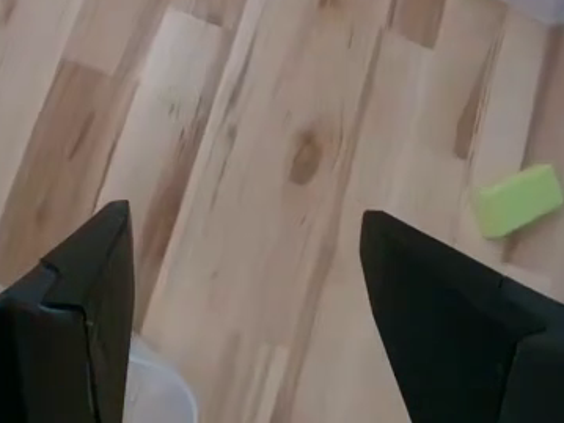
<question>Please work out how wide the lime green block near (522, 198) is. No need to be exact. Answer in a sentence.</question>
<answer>The breadth of the lime green block near (522, 198) is about 3 centimetres.</answer>
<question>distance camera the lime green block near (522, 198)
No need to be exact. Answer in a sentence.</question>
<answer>The lime green block near (522, 198) lies at roughly 34 centimetres from the camera.</answer>
